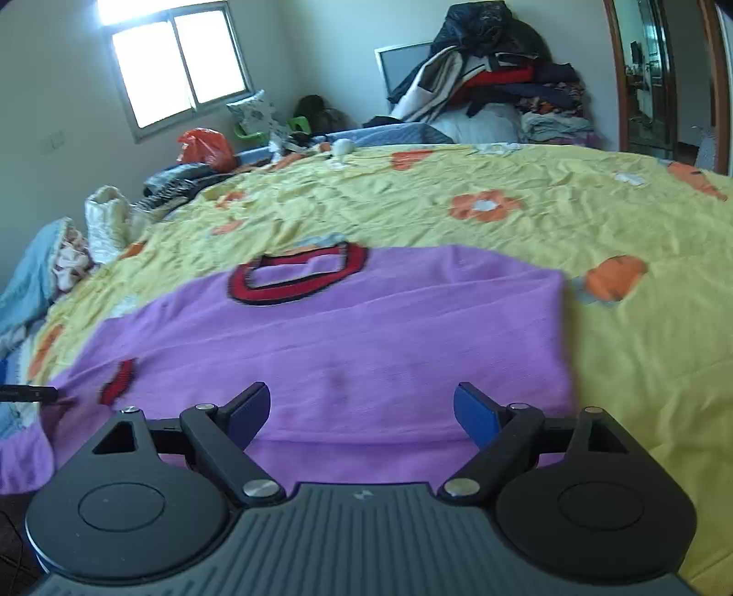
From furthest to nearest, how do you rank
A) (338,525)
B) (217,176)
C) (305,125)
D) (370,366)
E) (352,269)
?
(305,125) > (217,176) > (352,269) > (370,366) > (338,525)

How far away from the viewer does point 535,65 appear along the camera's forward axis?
1369mm

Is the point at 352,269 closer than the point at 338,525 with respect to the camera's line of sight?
No

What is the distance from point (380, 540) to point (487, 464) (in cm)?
3.0

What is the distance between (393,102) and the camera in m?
2.16

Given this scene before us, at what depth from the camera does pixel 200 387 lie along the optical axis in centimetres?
26.0

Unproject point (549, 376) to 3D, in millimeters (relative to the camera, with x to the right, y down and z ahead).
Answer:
(109, 40, 180)

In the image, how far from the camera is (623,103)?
139.6 cm

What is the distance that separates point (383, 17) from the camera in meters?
1.93

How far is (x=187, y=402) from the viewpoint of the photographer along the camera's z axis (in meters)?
0.25

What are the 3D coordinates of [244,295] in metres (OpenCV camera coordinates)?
(-0.129, -0.014, 0.353)

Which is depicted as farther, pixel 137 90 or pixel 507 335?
pixel 137 90

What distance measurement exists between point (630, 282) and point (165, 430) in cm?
32.7

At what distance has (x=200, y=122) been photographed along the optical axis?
2104 millimetres

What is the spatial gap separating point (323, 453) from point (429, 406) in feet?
0.23

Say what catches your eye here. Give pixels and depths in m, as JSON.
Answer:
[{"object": "orange bag", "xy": [206, 147], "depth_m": 1.469}, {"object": "yellow flowered bedsheet", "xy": [504, 206], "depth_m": 0.393}]

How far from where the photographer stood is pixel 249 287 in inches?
14.38

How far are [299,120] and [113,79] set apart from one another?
156.0 cm
